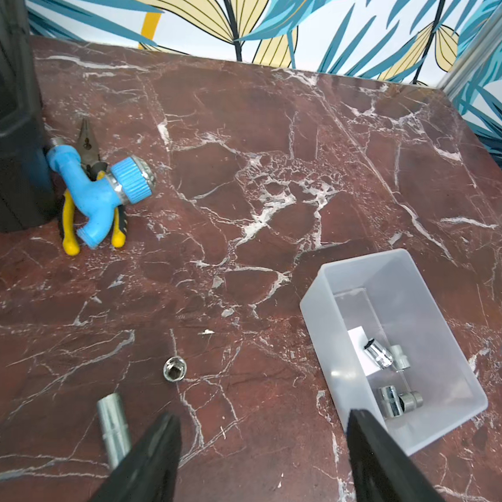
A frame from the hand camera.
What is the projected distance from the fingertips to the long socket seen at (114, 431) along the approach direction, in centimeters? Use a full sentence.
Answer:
Only counting the approach direction, the long socket seen at (114, 431) is forward of the fingertip plane by 7.1 centimeters.
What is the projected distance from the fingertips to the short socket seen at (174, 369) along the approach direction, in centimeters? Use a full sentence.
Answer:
Only counting the approach direction, the short socket seen at (174, 369) is forward of the fingertip plane by 11.9 centimeters.
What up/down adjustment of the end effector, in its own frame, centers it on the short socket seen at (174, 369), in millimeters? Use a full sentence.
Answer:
The up/down move of the end effector in its own frame that lines it up with the short socket seen at (174, 369) is 103 millimeters down.
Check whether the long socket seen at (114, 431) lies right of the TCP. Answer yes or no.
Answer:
No
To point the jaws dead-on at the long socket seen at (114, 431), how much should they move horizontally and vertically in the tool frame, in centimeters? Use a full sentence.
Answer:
The in-plane displacement from the gripper axis to the long socket seen at (114, 431) amounts to 10.7 centimeters left and 11.0 centimeters down.
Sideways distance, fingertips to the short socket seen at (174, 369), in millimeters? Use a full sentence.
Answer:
With respect to the gripper tips, the lateral displacement of the short socket seen at (174, 369) is 76 millimeters left.
